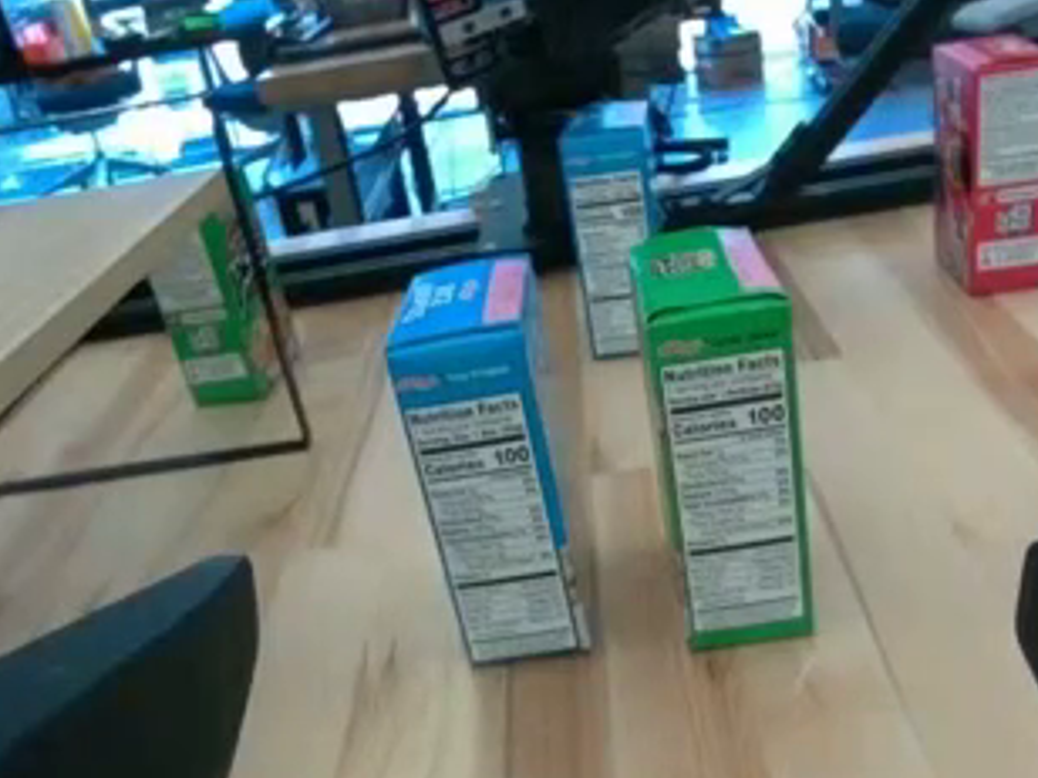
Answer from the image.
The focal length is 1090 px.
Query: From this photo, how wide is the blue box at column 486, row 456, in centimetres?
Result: 4.4
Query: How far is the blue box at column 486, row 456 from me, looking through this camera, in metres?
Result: 0.354
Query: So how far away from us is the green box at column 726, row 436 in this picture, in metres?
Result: 0.341
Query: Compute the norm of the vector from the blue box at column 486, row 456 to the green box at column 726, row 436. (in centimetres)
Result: 7.7
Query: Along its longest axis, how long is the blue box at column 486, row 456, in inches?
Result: 5.6
